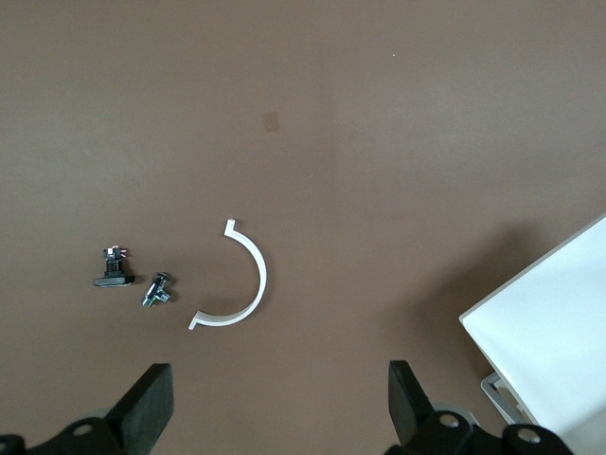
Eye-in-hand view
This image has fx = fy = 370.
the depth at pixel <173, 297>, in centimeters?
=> Somewhere near 61.9 centimeters.
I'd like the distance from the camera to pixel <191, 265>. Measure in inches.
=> Close to 24.1 inches.
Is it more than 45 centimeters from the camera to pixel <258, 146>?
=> yes
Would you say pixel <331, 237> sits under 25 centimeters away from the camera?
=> no
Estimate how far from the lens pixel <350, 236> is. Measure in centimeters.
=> The camera is 60.4 centimeters from pixel <350, 236>.
